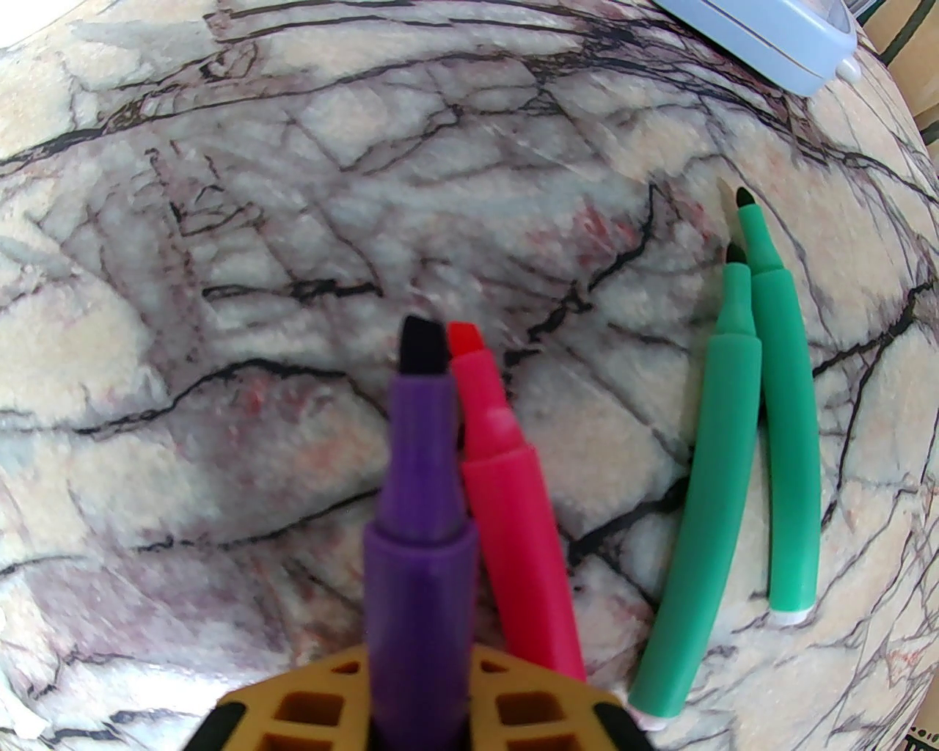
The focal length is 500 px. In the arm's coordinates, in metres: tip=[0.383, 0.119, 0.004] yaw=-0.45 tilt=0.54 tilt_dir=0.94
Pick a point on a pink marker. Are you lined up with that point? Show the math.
Pink marker: at (513, 513)
Spot straight below the gripper: (434, 625)
Error right in the image ≈ 0.014 m
Error up in the image ≈ 0.024 m
Image right, in the arm's axes = (cos(yaw), sin(yaw)) = (cos(-0.45), sin(-0.45)) = (0.900, -0.435)
Image up, in the arm's axes = (-sin(yaw), cos(yaw)) = (0.435, 0.900)
Move = error right × image right + error up × image up = 0.014 × (0.900, -0.435) + 0.024 × (0.435, 0.900) = (0.023, 0.016) m
Goal = tip + move = (0.383, 0.119) + (0.023, 0.016) = (0.406, 0.135) m
Length of the move = √(0.023² + 0.016²) = 0.028 m
Lined up (within 0.02 m)? 0.028 ≥ 0.02, so no
